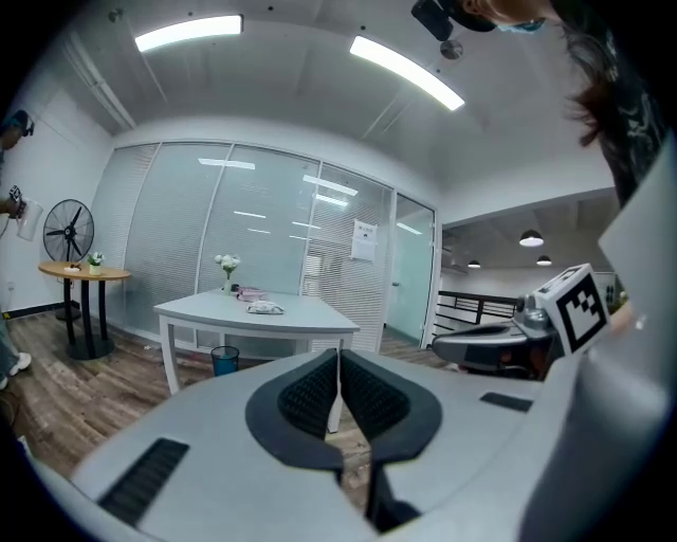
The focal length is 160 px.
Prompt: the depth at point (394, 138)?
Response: 2217 mm

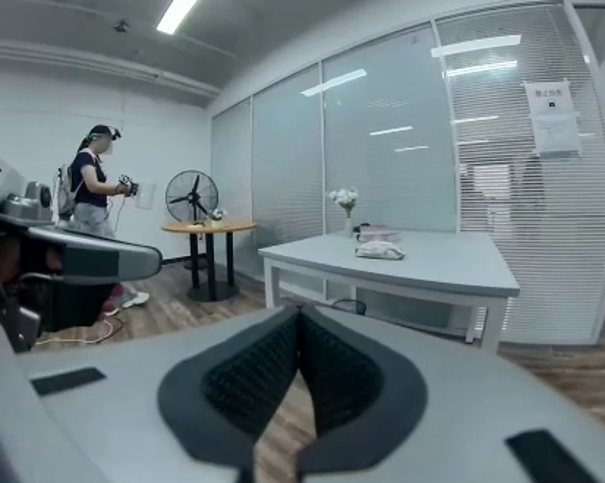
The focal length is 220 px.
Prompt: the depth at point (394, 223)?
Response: 1630 mm

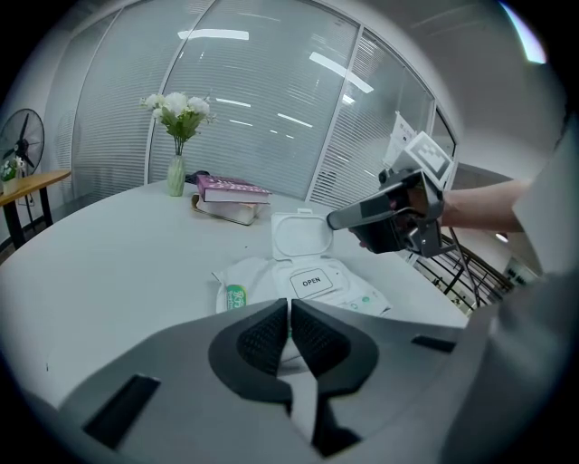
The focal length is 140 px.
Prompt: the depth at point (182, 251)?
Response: 174 mm

